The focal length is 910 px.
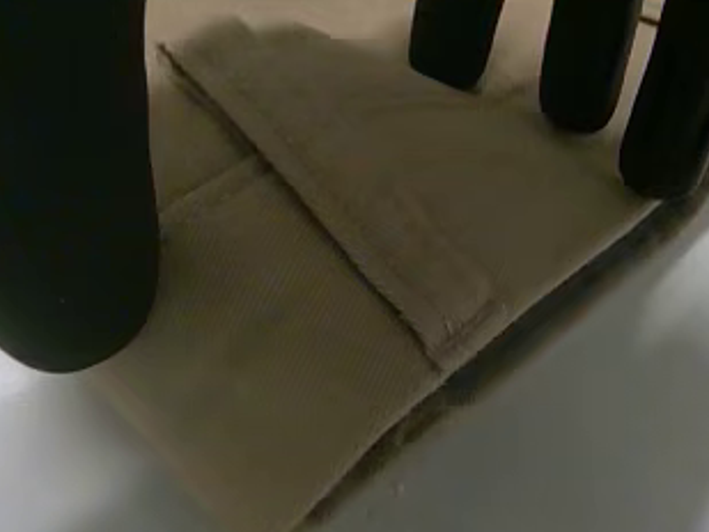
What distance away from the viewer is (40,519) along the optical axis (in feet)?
0.784

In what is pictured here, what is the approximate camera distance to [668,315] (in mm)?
320

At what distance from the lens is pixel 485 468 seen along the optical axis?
0.878 feet

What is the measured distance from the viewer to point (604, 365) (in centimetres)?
30.1

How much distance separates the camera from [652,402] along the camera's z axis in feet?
0.964

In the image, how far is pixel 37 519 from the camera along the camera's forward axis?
0.783 feet

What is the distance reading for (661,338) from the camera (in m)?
0.313

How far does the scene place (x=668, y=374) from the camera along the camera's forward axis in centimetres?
30.3
